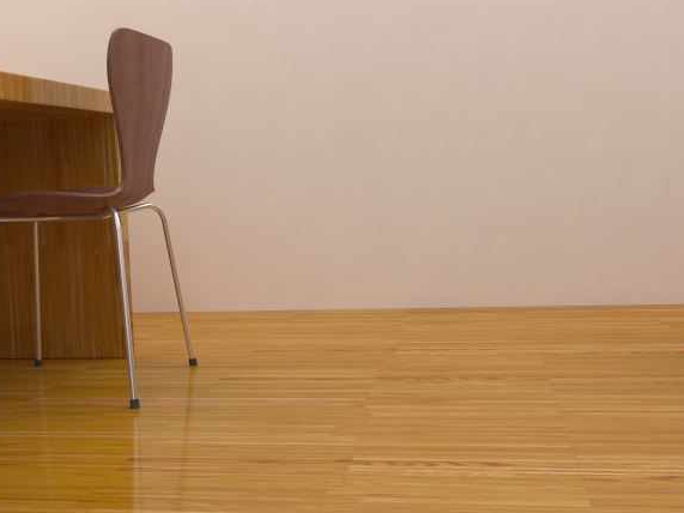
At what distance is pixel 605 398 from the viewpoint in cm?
188

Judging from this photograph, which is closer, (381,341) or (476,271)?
(381,341)

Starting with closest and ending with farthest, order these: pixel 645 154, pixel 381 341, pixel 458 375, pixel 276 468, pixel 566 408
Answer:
pixel 276 468, pixel 566 408, pixel 458 375, pixel 381 341, pixel 645 154

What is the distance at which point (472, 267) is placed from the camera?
10.0ft

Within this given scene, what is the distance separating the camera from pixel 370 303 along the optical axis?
3.10 meters

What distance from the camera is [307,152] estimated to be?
3082 mm

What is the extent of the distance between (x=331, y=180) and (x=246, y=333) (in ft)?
1.96

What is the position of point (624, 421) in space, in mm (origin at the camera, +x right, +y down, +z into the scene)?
(443, 259, 1717)

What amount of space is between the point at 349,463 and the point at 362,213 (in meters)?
1.62

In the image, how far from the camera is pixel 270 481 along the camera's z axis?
56.6 inches

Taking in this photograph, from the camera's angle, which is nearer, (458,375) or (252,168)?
(458,375)

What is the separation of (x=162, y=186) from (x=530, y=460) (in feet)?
6.18

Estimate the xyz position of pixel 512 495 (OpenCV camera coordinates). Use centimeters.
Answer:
(21, 30, 136)

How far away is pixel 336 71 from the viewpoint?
10.0 feet

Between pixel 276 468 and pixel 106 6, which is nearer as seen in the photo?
pixel 276 468

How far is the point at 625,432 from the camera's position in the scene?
1.65 meters

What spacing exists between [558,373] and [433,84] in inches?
46.2

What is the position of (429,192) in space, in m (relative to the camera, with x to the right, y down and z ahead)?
(0.25, -0.18, 3.05)

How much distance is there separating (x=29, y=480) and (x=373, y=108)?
1.82 m

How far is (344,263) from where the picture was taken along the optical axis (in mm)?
3098

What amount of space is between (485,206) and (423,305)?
1.09ft

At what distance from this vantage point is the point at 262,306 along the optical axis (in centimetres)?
314

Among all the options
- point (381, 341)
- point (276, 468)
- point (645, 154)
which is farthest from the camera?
point (645, 154)
